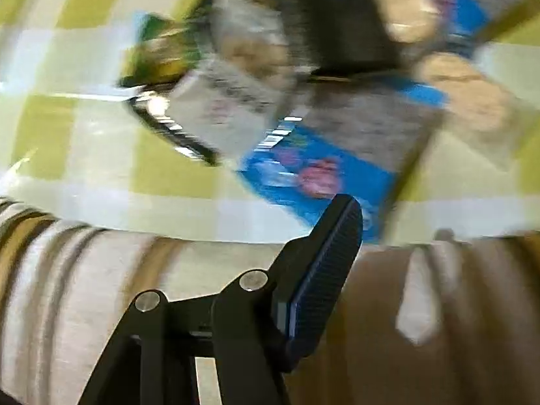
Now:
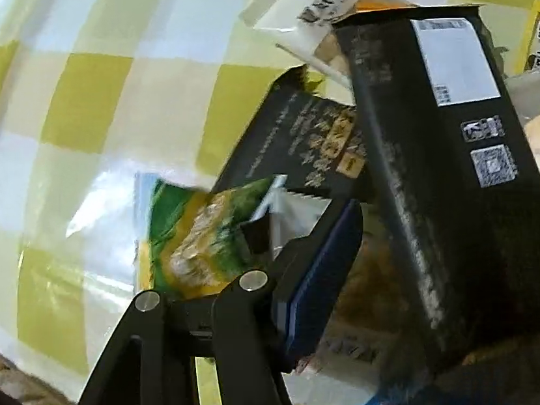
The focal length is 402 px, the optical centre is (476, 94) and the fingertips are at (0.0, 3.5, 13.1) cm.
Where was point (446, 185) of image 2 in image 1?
out of view
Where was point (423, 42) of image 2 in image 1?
out of view
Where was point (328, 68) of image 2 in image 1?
out of view
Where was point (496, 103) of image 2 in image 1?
out of view
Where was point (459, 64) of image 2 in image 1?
out of view
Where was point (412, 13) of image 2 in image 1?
out of view
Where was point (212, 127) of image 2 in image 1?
[183, 1]
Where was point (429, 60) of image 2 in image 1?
out of view
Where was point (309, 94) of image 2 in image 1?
out of view
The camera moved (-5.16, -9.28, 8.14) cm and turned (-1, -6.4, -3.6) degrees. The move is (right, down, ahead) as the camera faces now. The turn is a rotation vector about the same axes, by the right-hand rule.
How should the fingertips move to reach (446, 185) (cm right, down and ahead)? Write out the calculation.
Same point in image 1: out of view, so can't triangulate
Estimated depth: about 12.3 cm
Right of the camera = (x - centre x) * depth / focal length = (446 - 476) * 12.3 / 402 = -0.9 cm
Down from the camera = (y - centre y) * depth / focal length = (185 - 94) * 12.3 / 402 = 2.8 cm
Offset = (right, down, depth) - fingertips = (-0.9, 2.8, 12.3) - (0.0, 3.5, 13.1) = (-0.9, -0.7, -0.8) cm
Between the fingers? yes
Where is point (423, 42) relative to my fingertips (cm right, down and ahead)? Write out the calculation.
Same point in image 1: out of view, so can't triangulate
Estimated depth: about 14.4 cm
Right of the camera = (x - centre x) * depth / focal length = (423 - 476) * 14.4 / 402 = -1.9 cm
Down from the camera = (y - centre y) * depth / focal length = (42 - 94) * 14.4 / 402 = -1.9 cm
Offset = (right, down, depth) - fingertips = (-1.9, -1.9, 14.4) - (0.0, 3.5, 13.1) = (-1.9, -5.4, 1.3) cm
Between the fingers? no
